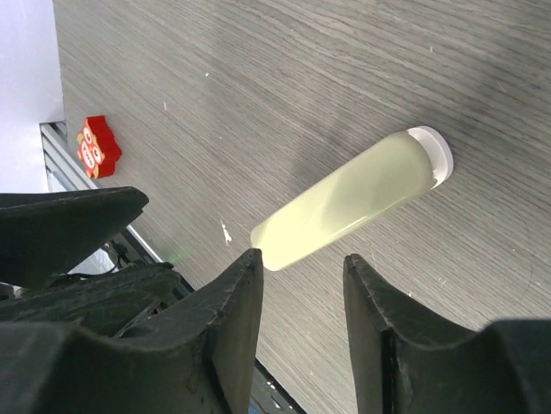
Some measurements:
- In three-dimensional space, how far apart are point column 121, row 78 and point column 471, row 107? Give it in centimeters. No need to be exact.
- Close to 32 cm.
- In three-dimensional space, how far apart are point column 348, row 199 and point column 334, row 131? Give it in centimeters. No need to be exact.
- Close to 6 cm.
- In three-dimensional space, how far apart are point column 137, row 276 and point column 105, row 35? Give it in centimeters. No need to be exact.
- Close to 30 cm.
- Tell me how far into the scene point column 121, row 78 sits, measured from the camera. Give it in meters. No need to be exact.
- Roughly 0.38 m.
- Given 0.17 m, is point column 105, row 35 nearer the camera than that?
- No
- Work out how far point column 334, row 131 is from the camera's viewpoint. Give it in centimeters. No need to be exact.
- Its depth is about 22 cm.
